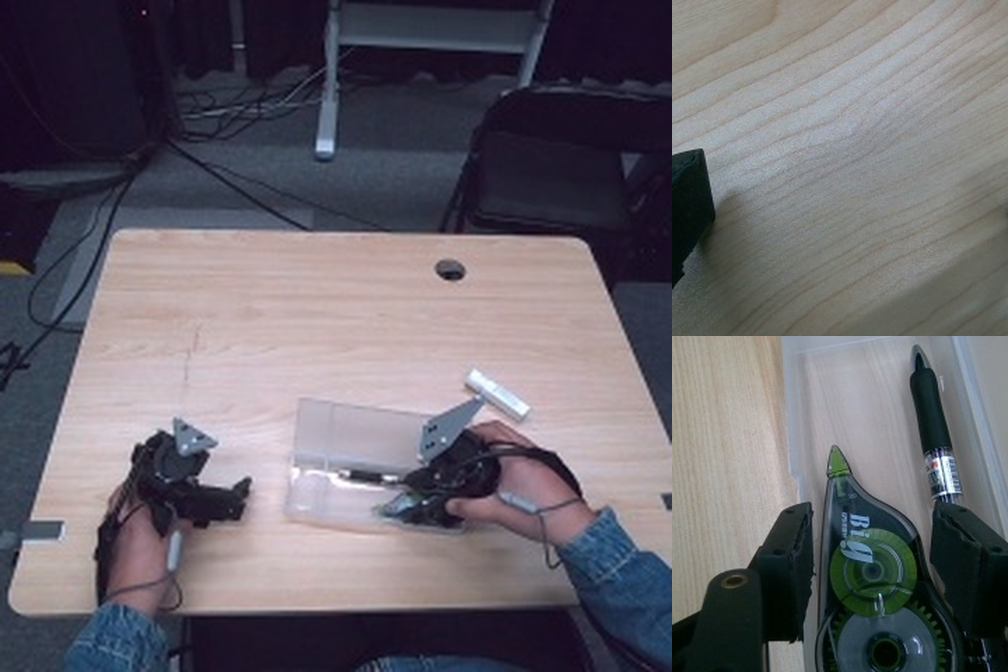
[INFO] the correction tape dispenser located at (868, 602) camera depth: 86 mm.
[INFO] the point at (815, 360) depth value: 152 mm.
[INFO] camera-to-point at (707, 527) distance: 136 mm.
[INFO] depth to the point at (990, 419): 132 mm.
[INFO] distance from camera to the point at (724, 429): 148 mm.
[INFO] distance from camera to the point at (984, 509): 122 mm.
